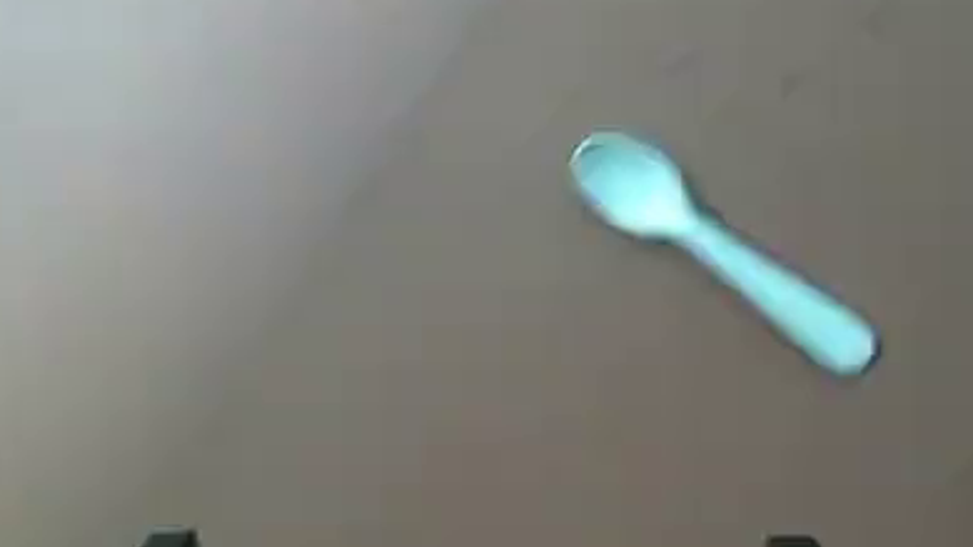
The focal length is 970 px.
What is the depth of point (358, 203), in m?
0.432
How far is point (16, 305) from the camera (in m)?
0.454
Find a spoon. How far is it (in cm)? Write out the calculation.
Position in the image: (719, 253)
Opposite edges: (575, 147), (878, 350)
Apparent span = sqrt((878 - 575)^2 + (350 - 147)^2) = 365 px
Actual span: about 16.0 cm
Depth = focal length * actual span / apparent span = 970 * 16.0 / 365 = 42.5 cm
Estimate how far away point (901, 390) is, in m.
0.427
